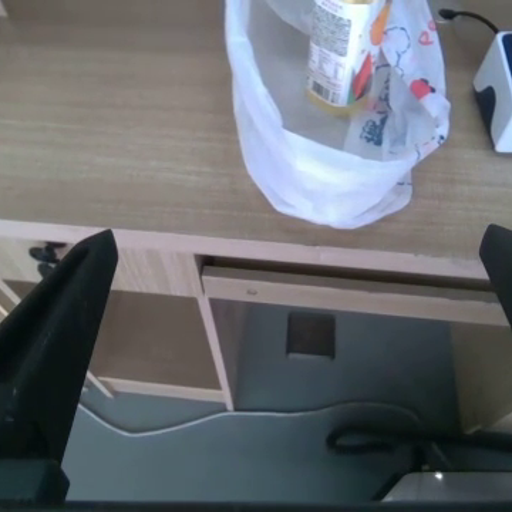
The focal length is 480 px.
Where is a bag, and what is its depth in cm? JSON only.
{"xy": [330, 164], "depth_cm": 34.7}
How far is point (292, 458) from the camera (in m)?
1.01
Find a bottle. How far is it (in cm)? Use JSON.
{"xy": [349, 20], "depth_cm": 41.5}
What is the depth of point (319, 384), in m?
1.09
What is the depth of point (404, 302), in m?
0.51
